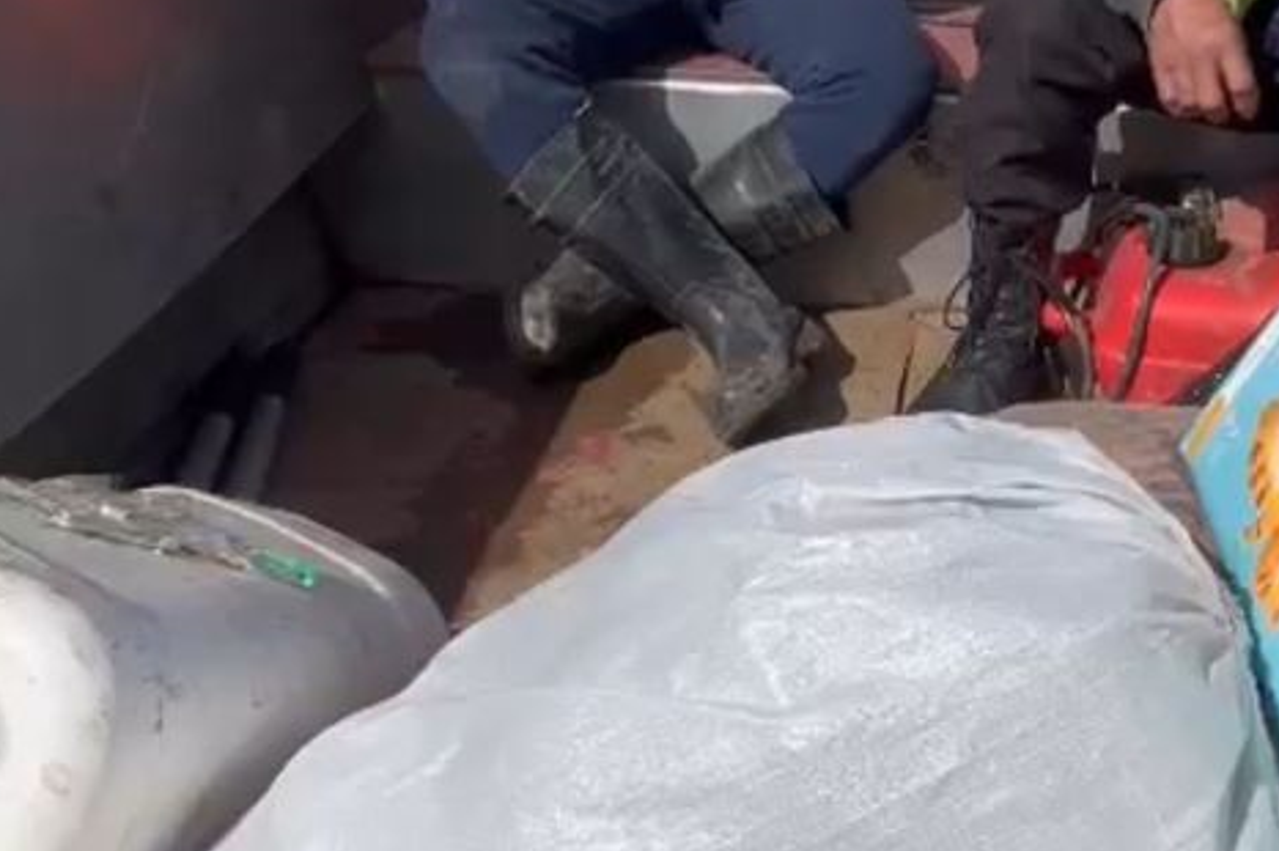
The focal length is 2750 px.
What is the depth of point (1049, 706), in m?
1.320
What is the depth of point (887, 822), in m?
1.303
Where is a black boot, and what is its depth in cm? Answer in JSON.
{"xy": [657, 270], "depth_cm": 243.5}
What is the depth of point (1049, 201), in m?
2.395
